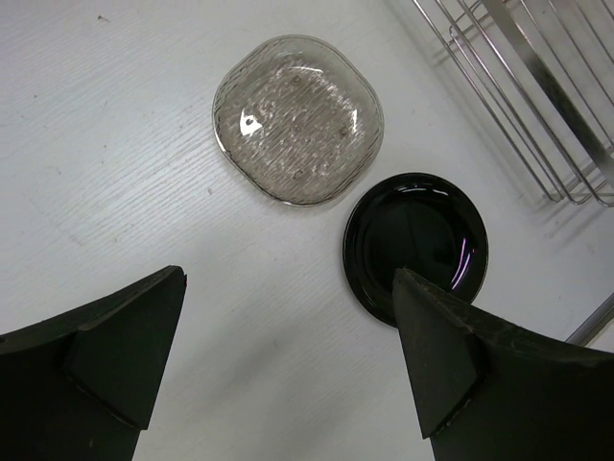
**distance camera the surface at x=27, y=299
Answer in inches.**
12.1 inches

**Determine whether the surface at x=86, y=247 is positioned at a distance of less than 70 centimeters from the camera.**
yep

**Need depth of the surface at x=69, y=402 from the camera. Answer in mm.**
78 millimeters

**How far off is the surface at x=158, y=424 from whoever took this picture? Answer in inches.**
12.7 inches

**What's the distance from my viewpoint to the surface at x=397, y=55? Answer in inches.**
14.9 inches

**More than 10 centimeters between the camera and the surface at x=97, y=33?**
yep

